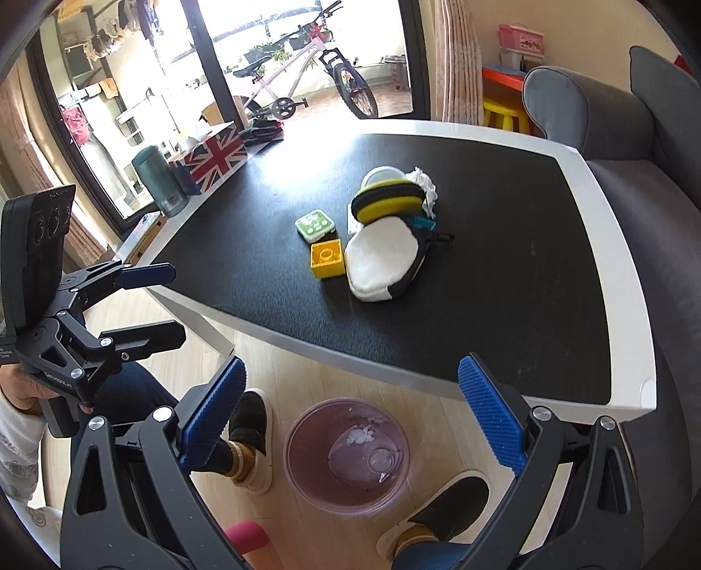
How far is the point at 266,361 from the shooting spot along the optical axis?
72.9 centimetres

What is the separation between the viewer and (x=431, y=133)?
46.0cm

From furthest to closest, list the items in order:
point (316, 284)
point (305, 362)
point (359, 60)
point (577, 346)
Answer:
1. point (359, 60)
2. point (305, 362)
3. point (316, 284)
4. point (577, 346)

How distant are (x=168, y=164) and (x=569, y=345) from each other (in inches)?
26.92

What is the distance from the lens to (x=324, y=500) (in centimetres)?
35.0

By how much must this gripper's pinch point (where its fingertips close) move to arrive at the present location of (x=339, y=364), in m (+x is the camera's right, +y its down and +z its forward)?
(-0.011, 0.036, 0.111)

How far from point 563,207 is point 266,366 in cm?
77.4

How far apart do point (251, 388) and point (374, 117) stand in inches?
67.29

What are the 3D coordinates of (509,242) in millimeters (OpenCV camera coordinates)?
(178, -46, 261)

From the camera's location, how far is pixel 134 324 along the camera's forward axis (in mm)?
932

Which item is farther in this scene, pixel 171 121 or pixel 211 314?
pixel 171 121

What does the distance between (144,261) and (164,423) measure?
1.547 ft

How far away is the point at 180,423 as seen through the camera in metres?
0.065

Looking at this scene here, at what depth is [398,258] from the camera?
0.772 feet

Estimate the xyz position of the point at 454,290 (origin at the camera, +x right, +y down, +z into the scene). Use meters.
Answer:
(0.098, 0.006, 0.241)

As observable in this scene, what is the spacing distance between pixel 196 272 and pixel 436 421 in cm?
57.9

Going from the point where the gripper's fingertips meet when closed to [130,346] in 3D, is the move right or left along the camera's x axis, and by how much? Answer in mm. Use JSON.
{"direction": "left", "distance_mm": 120}

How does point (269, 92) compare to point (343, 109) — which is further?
point (343, 109)

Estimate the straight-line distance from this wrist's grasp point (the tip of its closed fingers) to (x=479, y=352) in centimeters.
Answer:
12.8

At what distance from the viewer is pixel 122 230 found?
4.562 ft

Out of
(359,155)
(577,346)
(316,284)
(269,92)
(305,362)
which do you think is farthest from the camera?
(269,92)

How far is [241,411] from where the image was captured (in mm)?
594

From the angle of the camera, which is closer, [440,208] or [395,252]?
[395,252]

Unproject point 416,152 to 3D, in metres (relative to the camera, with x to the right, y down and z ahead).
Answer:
(0.115, -0.227, 0.416)

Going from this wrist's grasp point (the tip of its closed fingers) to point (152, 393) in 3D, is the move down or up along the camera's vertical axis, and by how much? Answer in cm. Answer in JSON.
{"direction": "down", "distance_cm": 10.6}

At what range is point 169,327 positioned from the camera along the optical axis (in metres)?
0.125

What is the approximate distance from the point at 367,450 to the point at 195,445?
572 mm
